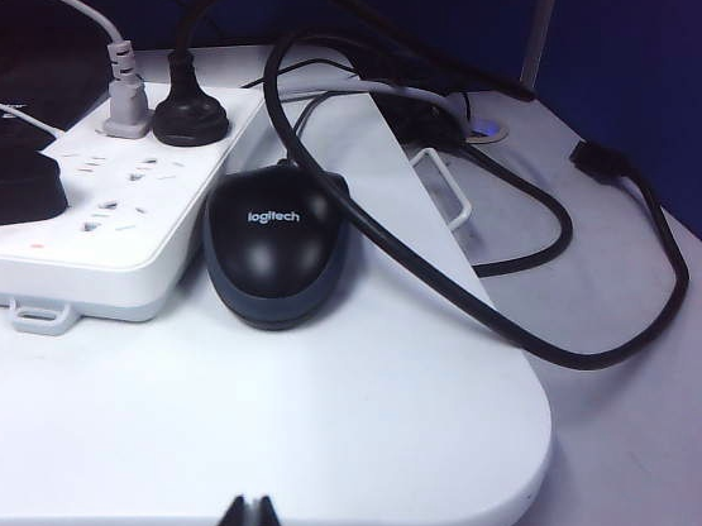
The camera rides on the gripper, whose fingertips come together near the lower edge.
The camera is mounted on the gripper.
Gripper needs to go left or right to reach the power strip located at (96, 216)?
Left.
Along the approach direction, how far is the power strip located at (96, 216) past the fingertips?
5.9 in.
